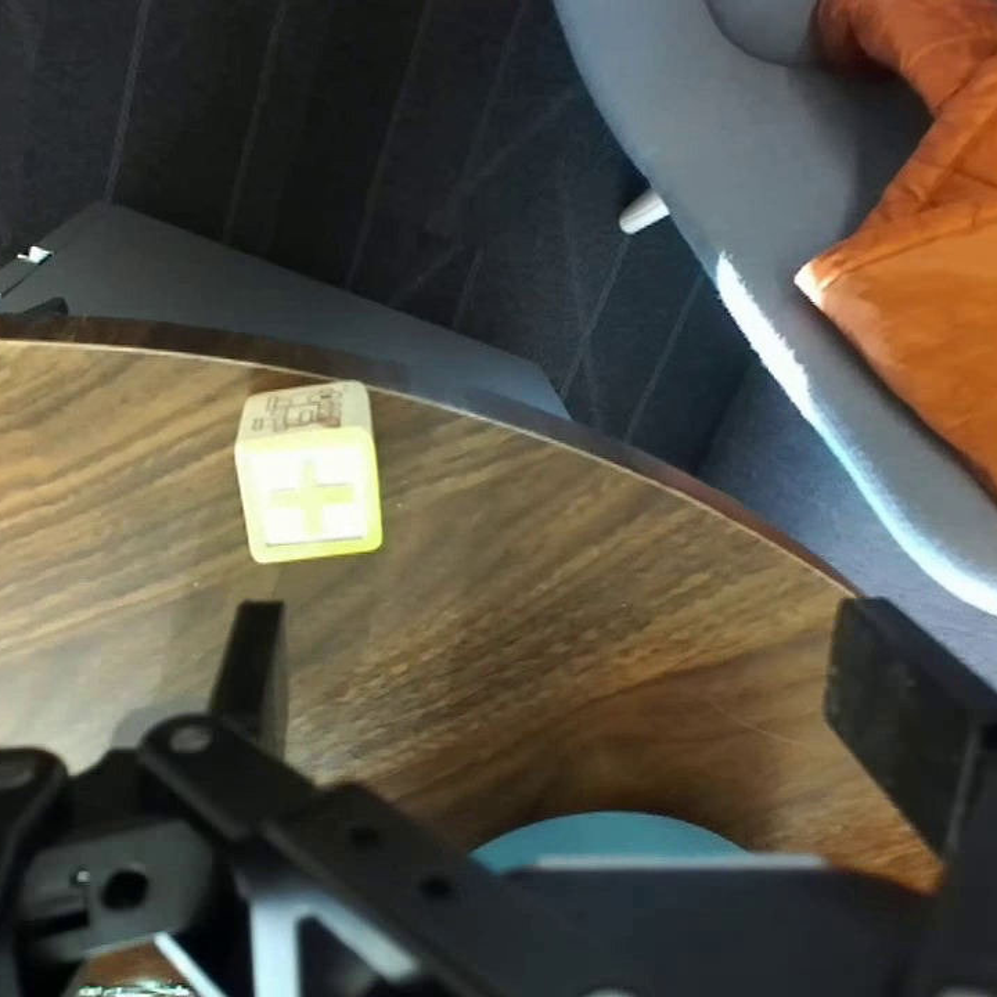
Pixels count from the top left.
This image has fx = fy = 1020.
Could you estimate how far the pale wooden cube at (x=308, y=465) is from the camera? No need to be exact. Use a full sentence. The distance between the lens and the pale wooden cube at (x=308, y=465) is 0.22 meters.
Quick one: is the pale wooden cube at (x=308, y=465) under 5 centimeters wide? Yep
